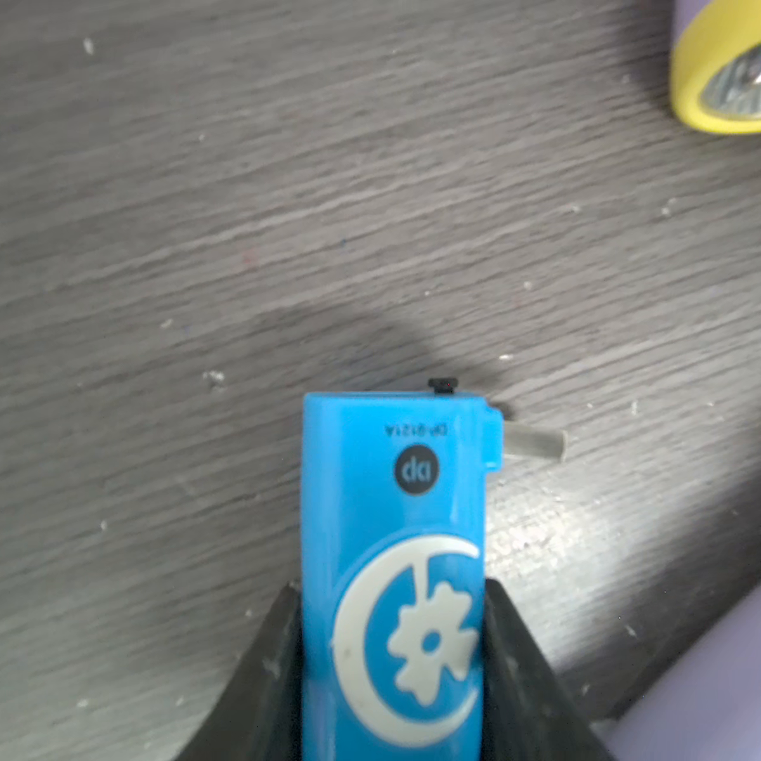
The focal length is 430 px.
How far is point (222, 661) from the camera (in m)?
0.099
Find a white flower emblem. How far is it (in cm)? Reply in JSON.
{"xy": [434, 616], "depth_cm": 6.3}
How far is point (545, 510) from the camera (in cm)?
10.5
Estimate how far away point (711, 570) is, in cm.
11.1
